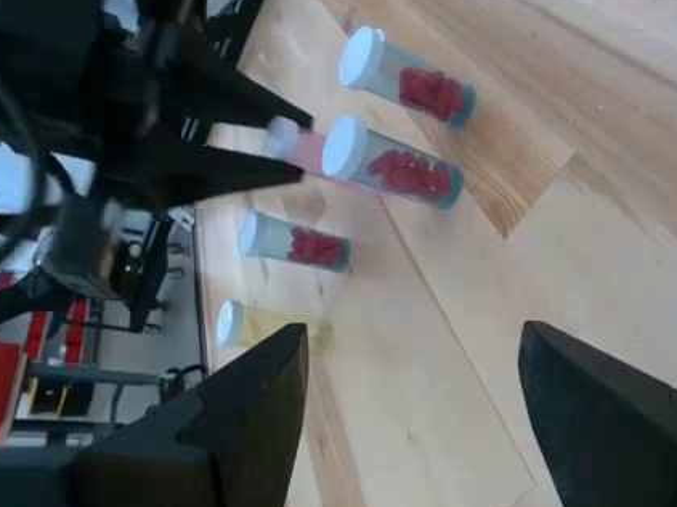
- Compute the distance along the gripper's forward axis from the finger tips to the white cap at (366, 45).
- It's 13.4 centimetres.
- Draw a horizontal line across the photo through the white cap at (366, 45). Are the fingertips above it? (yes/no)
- No.
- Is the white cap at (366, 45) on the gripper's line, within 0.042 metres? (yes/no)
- No
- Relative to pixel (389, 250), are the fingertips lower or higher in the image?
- The fingertips are lower in the image.
